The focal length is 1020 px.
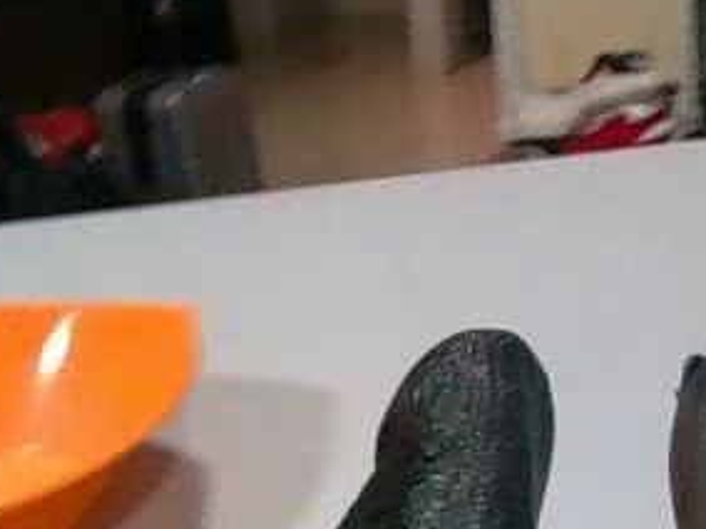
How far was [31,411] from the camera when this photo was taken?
0.461 meters

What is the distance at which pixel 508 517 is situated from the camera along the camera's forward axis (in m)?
0.069

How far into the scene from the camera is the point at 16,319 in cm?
48.1

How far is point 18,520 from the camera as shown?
1.124ft

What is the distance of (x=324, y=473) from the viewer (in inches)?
16.62

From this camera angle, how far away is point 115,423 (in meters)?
0.430

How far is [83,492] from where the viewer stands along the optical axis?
36.0 centimetres

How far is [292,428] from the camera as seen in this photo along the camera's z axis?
18.17 inches

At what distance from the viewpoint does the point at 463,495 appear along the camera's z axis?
69 millimetres
